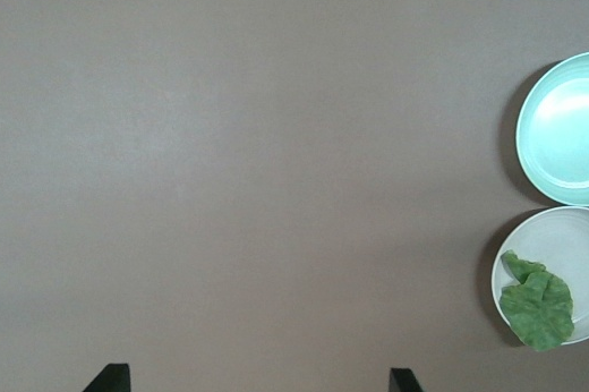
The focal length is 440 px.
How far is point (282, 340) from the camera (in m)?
0.644
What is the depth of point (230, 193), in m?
0.608
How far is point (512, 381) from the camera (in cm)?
65.1
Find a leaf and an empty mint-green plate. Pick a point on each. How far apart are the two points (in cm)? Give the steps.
Leaf: pixel (537, 304), depth ≈ 61.1 cm
Empty mint-green plate: pixel (585, 128), depth ≈ 58.1 cm
Offset across the image ≈ 24.4 cm
Depth offset = 61.1 - 58.1 = 3.0 cm
Distance = √(offset across the image² + depth offset²) = √(24.4² + 3.0²) = 24.6 cm
